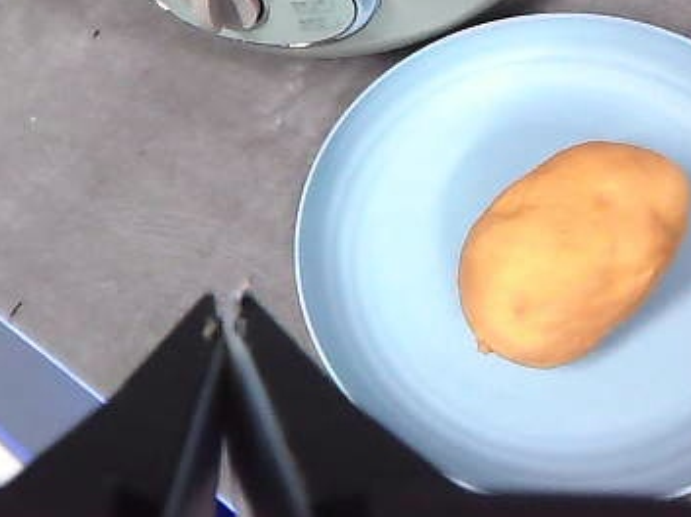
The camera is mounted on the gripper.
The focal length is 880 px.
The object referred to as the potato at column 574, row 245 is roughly 0.093 m long.
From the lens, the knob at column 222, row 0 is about 0.369 m away.
